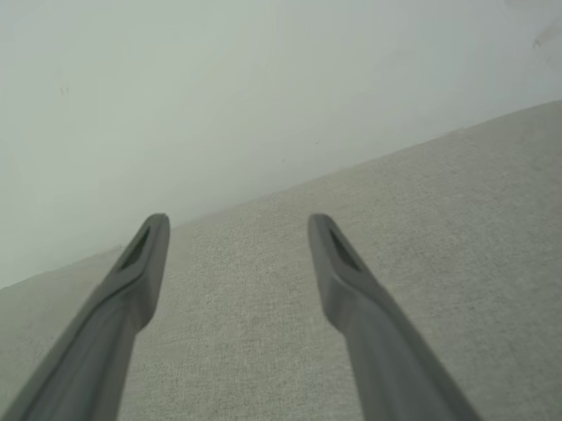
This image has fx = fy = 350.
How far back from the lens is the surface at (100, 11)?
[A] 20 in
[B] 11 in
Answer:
[A]
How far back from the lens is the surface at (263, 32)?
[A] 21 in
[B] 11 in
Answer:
[A]
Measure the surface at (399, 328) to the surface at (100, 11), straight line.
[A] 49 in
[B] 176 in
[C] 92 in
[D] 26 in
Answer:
[D]
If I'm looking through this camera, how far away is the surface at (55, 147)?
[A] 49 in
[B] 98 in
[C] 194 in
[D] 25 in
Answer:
[D]
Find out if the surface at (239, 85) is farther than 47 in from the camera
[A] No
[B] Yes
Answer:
[A]
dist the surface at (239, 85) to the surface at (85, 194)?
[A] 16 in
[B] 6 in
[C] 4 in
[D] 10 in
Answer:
[A]
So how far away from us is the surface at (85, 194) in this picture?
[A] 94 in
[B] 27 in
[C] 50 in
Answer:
[B]
